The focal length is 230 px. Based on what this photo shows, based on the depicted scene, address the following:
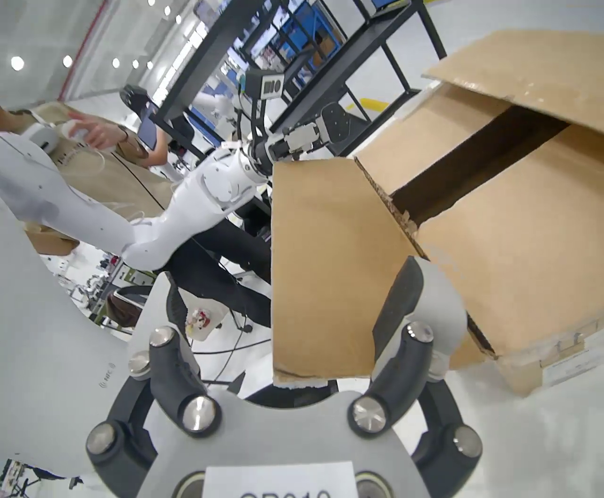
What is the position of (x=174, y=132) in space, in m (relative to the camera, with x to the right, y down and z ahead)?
(-0.362, -0.339, 0.680)

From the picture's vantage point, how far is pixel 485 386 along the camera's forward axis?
0.224 m

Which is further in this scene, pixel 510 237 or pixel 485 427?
pixel 485 427

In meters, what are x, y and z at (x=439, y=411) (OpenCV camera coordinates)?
(0.046, 0.053, 0.069)

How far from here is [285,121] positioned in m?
0.847

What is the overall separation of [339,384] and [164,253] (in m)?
0.496

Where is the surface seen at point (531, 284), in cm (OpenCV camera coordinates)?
(13.6, 2.3, 12.2)

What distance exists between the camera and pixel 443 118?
0.253m

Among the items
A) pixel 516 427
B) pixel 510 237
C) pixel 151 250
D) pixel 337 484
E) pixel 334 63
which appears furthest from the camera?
pixel 334 63

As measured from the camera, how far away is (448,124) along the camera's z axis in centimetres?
24.4

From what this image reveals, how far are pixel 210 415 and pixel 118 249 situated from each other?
61.9cm

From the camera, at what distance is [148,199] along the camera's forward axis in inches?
27.91

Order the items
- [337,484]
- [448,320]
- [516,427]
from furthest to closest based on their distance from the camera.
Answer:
[516,427] → [448,320] → [337,484]

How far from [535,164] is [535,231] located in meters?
0.058

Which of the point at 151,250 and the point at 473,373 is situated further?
the point at 151,250

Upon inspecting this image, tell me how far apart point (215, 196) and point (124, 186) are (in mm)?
406

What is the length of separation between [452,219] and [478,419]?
0.209 metres

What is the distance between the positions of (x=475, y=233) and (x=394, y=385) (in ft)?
0.492

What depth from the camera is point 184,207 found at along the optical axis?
0.493 m

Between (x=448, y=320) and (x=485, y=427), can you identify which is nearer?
(x=448, y=320)

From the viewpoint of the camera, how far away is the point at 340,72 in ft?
2.143

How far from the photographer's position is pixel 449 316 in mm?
71

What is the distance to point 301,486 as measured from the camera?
4.9cm
